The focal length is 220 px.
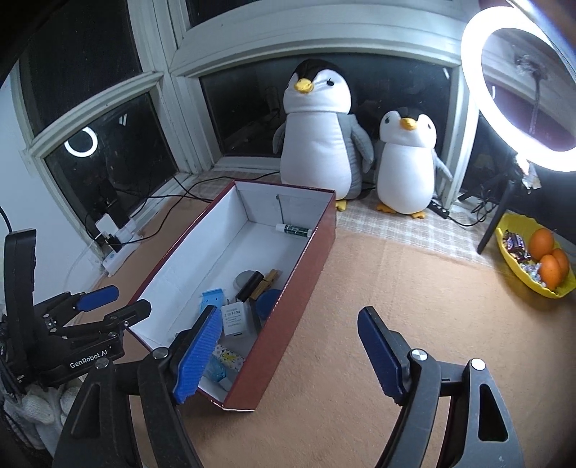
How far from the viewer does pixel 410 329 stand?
26.8 cm

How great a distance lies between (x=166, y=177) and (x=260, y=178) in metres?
0.332

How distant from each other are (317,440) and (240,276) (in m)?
0.279

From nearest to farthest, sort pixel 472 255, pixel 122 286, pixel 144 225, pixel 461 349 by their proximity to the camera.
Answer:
pixel 461 349
pixel 472 255
pixel 122 286
pixel 144 225

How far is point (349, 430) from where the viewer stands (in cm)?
19.4

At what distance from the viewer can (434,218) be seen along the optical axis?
403 mm

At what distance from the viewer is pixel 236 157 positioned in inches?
25.77

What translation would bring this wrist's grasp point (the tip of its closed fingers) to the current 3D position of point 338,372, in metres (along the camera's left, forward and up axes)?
(-0.063, 0.120, -0.120)

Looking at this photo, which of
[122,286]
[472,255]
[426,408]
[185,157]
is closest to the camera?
[426,408]

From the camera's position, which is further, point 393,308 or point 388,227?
point 388,227

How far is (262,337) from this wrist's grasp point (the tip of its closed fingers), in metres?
0.082

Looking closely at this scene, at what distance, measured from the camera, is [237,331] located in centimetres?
28.1

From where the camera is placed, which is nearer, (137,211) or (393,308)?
(393,308)

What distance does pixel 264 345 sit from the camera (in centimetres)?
20.4

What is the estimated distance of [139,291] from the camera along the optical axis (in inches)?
9.86

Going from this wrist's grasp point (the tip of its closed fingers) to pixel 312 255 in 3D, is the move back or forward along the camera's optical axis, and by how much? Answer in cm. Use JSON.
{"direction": "forward", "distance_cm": 15.1}

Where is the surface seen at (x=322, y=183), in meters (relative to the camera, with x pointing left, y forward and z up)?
(-0.063, 0.411, 0.128)

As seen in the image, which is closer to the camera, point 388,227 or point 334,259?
point 334,259

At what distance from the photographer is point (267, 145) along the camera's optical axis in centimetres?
59.1

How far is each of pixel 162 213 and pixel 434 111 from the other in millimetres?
727

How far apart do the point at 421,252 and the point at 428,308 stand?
0.111 meters

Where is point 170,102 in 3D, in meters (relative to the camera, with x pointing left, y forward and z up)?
(0.351, 0.478, 0.435)

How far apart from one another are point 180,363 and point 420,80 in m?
0.533

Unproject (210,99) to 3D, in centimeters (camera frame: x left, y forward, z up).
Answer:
(23.7, 52.7, 45.5)

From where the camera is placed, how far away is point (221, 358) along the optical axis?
26.8cm

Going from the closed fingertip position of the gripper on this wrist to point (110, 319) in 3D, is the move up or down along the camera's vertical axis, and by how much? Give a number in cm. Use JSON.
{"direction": "down", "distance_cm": 2.1}

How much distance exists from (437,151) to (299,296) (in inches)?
17.09
